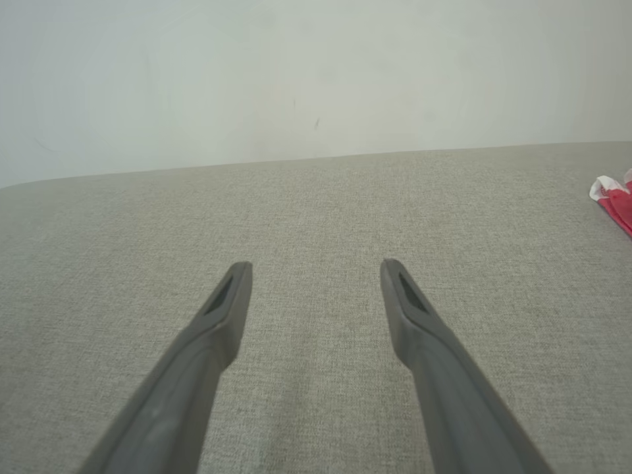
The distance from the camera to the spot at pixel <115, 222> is 319 mm.
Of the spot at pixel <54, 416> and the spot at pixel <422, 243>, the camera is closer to the spot at pixel <54, 416>.
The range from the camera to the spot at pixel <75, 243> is 295 mm.
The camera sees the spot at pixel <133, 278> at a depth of 240 mm.
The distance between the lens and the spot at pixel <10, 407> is 172 mm.
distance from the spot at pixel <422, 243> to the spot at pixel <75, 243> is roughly 303 mm
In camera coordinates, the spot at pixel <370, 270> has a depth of 213 mm.
